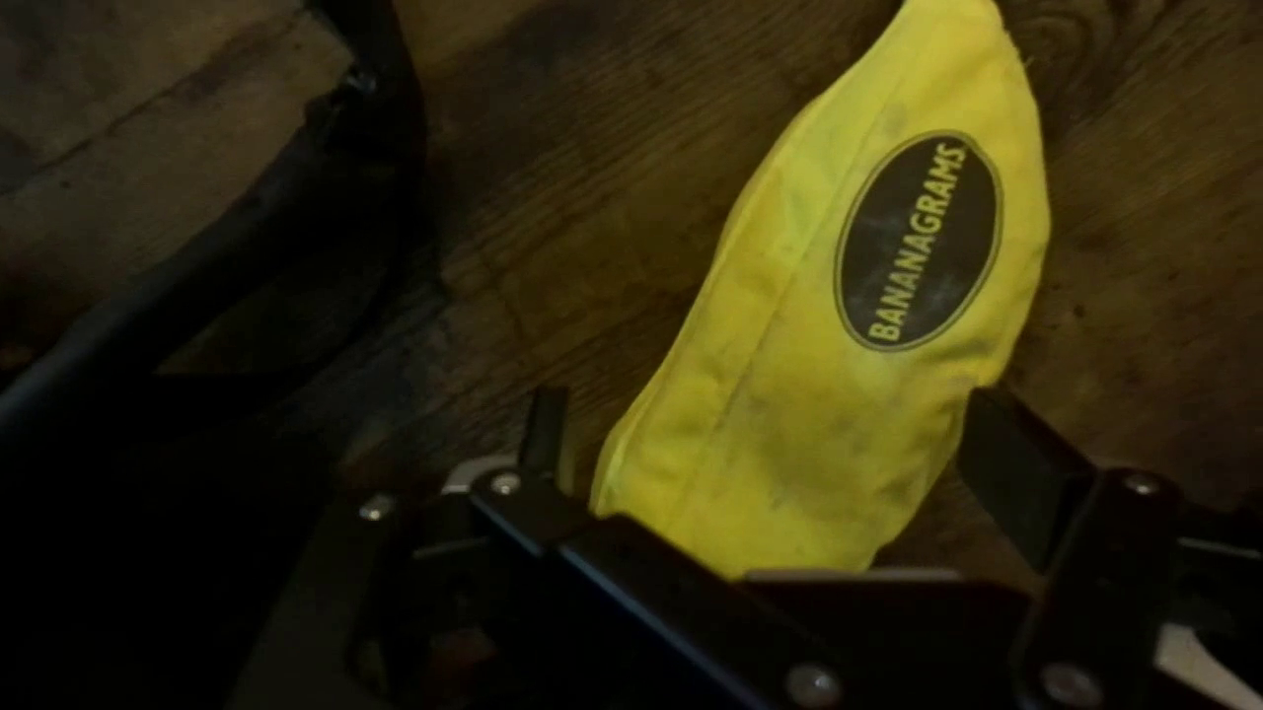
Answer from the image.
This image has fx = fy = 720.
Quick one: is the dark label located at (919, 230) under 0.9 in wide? Nope.
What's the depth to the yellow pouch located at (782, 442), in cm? The depth is 17.9 cm.
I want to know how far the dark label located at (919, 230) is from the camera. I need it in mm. 169 mm or so.
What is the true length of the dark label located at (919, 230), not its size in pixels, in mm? It comes to about 52 mm.
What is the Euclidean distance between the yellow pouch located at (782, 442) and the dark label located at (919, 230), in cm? roughly 6.0 cm
